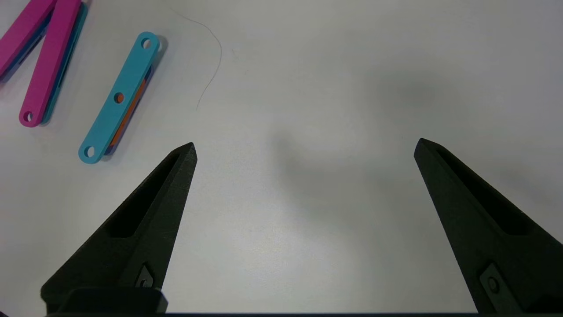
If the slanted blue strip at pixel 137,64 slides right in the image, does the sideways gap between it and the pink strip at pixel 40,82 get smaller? no
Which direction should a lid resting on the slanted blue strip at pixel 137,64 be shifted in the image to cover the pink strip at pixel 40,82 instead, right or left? left
